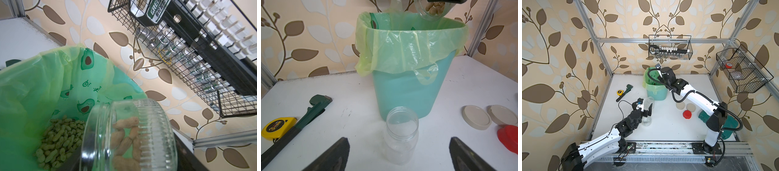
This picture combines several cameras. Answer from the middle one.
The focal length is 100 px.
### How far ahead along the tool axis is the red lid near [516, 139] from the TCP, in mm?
115 millimeters

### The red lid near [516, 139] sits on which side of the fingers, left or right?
Right

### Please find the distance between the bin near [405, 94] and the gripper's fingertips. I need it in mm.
145 millimeters

